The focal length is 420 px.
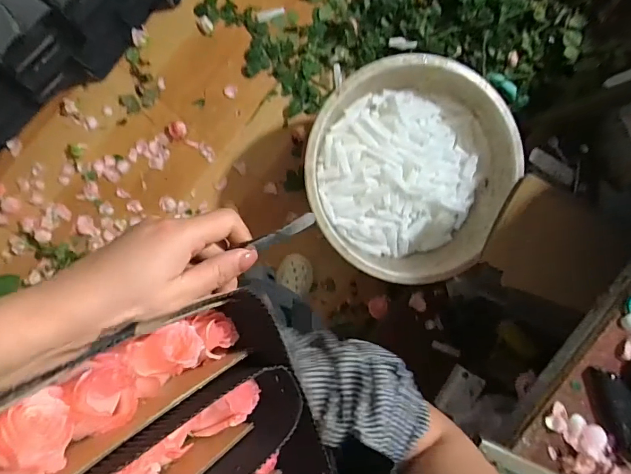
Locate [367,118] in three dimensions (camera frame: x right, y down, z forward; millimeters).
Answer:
(144, -326, 1140)

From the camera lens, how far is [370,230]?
1170 mm

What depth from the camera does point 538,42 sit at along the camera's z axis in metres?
1.343

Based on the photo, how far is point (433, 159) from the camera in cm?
114.3

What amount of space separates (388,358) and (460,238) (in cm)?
86.7

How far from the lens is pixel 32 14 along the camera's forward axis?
2.811 feet

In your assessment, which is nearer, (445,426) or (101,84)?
(445,426)

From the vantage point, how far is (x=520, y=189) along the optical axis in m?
0.898

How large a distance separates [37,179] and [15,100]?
1.029 ft

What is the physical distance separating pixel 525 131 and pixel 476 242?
0.404 metres

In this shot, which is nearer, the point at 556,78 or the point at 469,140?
the point at 469,140

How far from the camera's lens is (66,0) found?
34.70 inches

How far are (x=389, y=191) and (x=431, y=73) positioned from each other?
0.311 m

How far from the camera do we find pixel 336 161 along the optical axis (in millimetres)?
1121

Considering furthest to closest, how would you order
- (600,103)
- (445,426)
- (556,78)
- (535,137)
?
1. (556,78)
2. (535,137)
3. (600,103)
4. (445,426)

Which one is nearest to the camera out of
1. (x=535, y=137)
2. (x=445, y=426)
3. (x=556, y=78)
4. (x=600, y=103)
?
(x=445, y=426)

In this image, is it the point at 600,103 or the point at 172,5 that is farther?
the point at 172,5

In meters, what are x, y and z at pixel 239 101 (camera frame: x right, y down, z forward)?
(-0.246, -0.441, 1.348)

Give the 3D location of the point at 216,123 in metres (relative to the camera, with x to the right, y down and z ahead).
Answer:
(-0.319, -0.367, 1.344)

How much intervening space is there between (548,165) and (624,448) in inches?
38.42

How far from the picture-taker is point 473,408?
1.293m

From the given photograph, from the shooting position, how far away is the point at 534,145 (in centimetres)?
119.9

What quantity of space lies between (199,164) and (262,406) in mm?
1214
